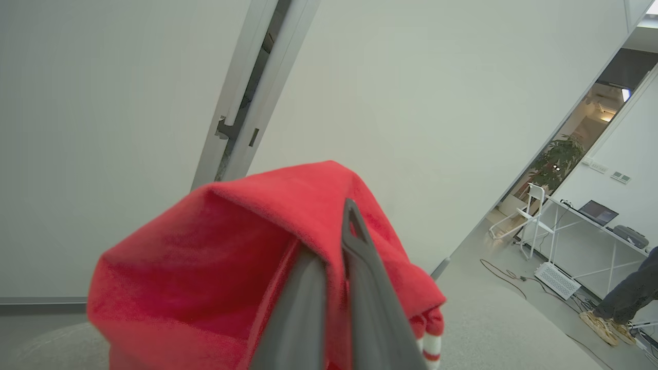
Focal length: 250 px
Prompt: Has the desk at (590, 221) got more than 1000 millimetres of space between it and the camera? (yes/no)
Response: Yes

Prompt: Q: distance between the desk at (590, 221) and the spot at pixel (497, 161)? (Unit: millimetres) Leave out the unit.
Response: 3002

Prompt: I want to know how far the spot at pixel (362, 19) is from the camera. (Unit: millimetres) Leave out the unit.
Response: 412

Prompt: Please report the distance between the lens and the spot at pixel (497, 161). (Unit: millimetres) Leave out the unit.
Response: 841

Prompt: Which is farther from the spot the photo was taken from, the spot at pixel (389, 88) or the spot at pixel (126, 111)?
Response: spot at pixel (389, 88)

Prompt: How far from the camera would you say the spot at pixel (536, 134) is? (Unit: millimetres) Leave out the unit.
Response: 864

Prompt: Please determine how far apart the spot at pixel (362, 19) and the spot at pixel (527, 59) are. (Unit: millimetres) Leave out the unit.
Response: 508

